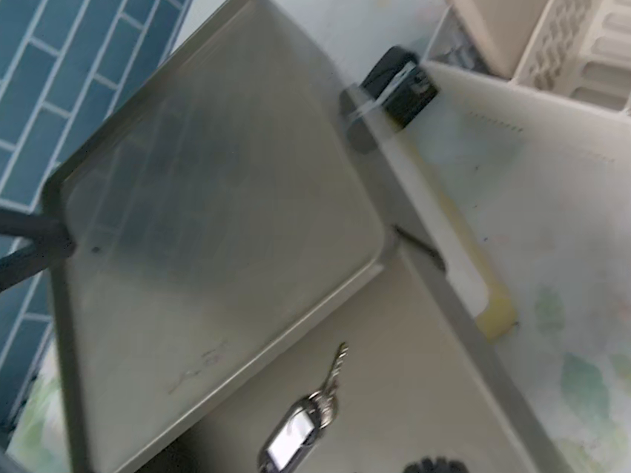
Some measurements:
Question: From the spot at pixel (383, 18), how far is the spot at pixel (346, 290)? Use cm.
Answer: 40.3

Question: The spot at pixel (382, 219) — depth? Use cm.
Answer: 22.4

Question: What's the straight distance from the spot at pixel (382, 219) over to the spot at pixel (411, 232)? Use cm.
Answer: 2.6

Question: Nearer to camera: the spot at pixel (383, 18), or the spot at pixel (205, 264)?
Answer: spot at pixel (205, 264)

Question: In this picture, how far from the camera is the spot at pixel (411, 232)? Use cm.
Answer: 24.2

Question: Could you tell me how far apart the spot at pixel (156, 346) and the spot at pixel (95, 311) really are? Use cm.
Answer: 5.8

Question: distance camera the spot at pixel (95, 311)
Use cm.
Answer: 32.3

